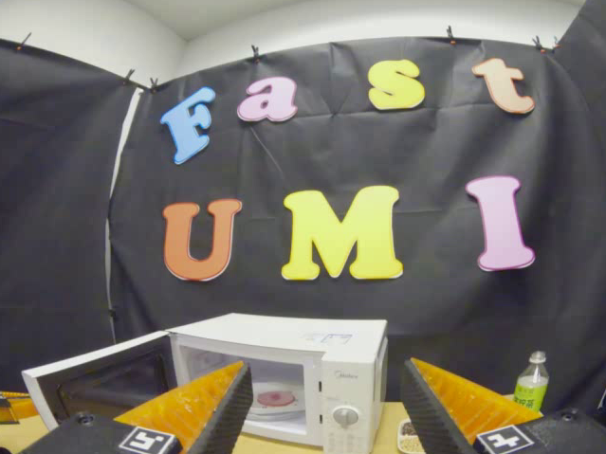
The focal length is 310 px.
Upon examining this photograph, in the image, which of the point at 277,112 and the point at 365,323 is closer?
the point at 365,323

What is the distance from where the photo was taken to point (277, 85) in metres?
1.015

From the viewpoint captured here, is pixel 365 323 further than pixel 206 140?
No

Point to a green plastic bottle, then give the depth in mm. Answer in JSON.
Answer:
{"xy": [532, 382], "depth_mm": 341}

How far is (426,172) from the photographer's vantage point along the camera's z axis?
2.642 ft

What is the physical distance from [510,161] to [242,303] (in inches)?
37.46

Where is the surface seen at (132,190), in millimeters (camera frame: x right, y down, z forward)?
(-698, -181, 1094)

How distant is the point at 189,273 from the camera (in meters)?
0.978

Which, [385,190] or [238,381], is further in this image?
[385,190]

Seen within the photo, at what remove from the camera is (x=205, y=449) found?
0.225 ft

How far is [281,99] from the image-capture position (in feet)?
3.286

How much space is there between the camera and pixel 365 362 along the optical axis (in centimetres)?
39.6

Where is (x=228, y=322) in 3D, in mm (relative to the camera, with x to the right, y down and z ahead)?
(-184, 261, 687)

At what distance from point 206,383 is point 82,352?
1.178 meters

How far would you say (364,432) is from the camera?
0.377 meters

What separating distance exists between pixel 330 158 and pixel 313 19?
104.6 centimetres

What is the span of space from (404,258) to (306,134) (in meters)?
0.540

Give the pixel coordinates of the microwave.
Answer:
[284,382]

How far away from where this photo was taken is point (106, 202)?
1110 mm
